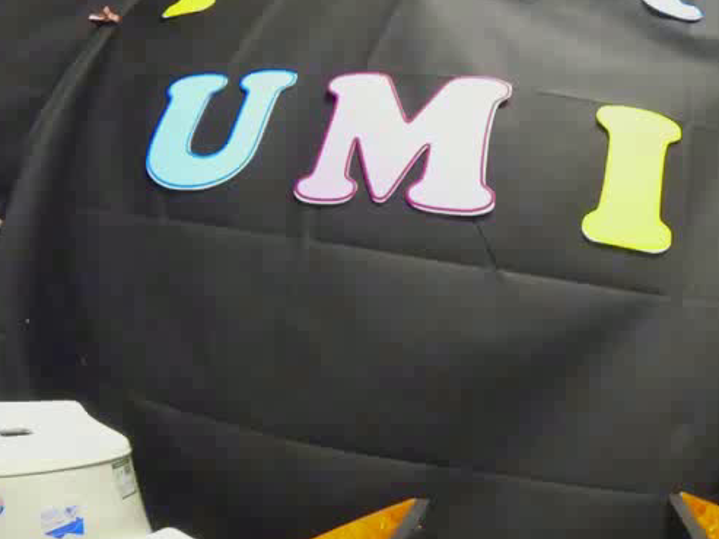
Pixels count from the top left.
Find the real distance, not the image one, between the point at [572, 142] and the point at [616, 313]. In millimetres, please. approx. 355mm
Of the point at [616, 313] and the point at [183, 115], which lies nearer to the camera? the point at [616, 313]
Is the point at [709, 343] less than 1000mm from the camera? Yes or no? yes
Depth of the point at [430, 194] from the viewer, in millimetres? approx. 790mm
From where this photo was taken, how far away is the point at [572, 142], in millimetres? approx. 746mm
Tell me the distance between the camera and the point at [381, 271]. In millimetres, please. approx. 785mm
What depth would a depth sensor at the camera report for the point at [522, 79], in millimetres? approx. 799mm
